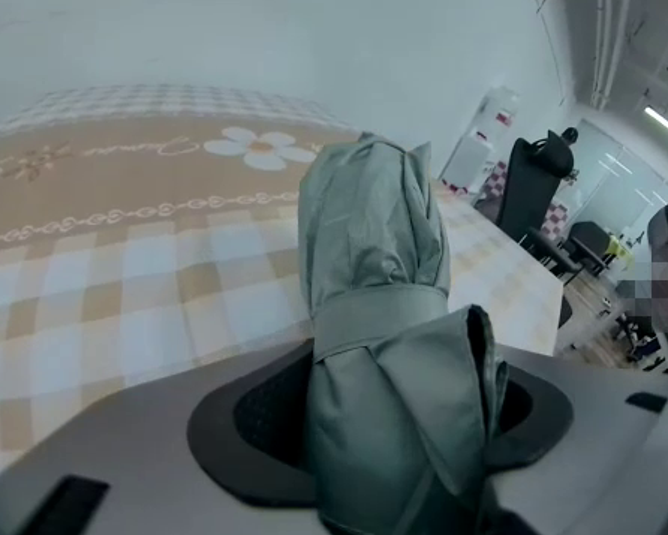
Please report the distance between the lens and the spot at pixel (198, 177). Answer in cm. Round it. 25 cm
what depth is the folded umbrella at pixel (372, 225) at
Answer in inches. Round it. 4 in
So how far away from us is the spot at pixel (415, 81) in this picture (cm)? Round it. 88 cm
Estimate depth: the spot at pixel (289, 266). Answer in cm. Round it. 21 cm
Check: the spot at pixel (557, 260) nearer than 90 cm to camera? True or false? true
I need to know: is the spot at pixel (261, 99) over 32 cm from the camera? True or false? true
